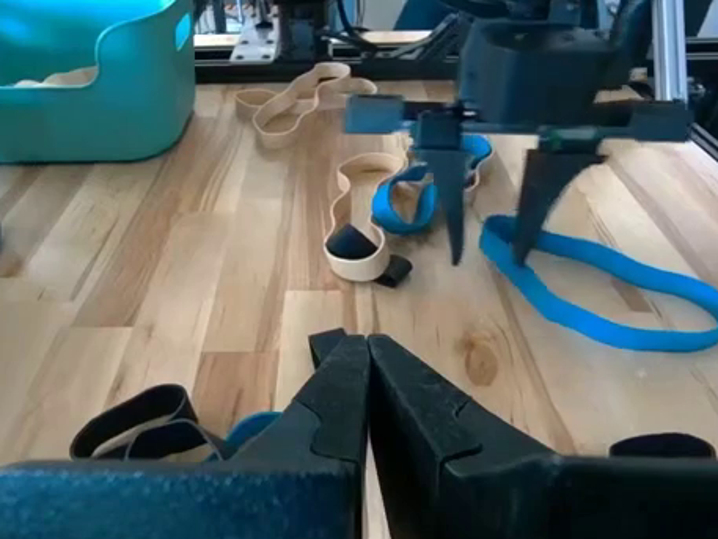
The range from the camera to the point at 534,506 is 4.1 cm.
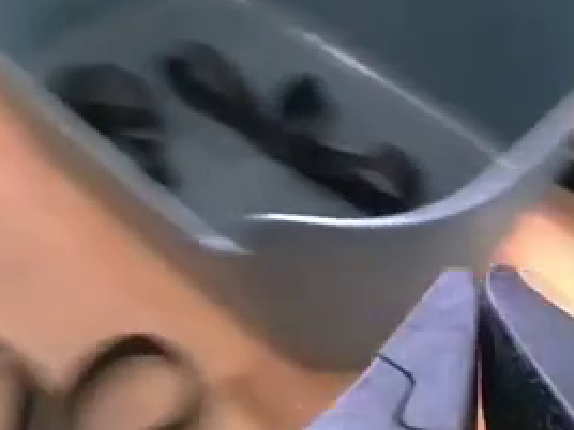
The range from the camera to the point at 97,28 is 38.5 cm.
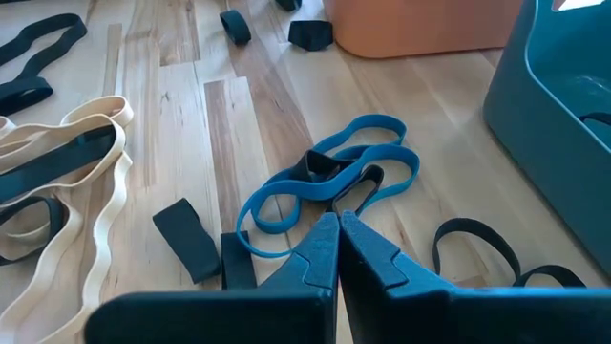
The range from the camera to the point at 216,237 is 22.5 cm.
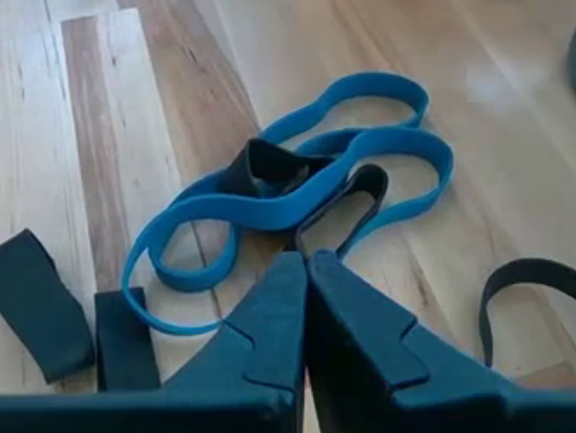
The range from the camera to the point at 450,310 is 23.1 cm.
